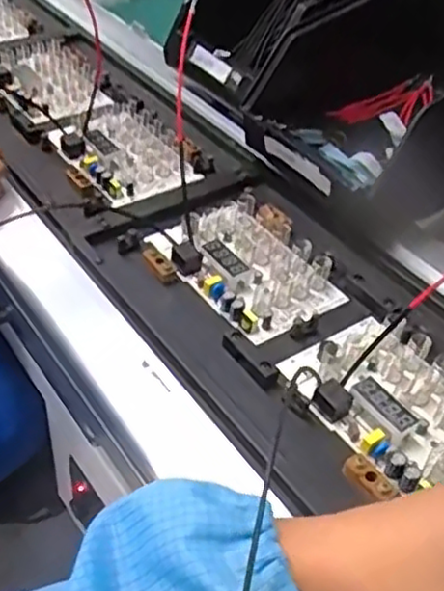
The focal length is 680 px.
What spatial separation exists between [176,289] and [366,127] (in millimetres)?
273

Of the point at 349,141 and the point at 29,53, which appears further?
the point at 29,53

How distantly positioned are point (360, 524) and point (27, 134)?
47.5 cm

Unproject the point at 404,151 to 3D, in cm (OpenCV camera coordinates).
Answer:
(15.5, -12.2, 58.4)

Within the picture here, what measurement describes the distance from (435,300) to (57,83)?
17.30 inches

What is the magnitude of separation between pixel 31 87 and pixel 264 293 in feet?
1.190

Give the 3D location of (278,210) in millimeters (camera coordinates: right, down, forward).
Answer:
(45, -68, 546)

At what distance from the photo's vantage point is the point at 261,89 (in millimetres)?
577

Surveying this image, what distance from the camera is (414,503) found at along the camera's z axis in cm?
29.3

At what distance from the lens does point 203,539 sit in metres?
0.281

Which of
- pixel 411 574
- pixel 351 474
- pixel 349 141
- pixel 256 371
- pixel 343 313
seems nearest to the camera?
pixel 411 574

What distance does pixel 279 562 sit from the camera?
0.895ft

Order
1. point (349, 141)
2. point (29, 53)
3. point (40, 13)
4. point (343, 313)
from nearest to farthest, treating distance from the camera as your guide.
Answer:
1. point (343, 313)
2. point (349, 141)
3. point (29, 53)
4. point (40, 13)

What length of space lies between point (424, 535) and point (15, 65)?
623 mm

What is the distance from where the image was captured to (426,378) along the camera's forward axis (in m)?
0.426

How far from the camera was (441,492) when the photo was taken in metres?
0.294

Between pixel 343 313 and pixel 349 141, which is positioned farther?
pixel 349 141

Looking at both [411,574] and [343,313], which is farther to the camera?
[343,313]

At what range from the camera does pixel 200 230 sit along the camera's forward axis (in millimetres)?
535

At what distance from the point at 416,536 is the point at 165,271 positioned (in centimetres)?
26.8

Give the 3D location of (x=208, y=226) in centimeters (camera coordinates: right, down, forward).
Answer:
(-1.1, -5.5, 54.1)

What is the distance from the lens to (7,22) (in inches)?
31.13

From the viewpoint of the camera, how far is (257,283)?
0.493 meters
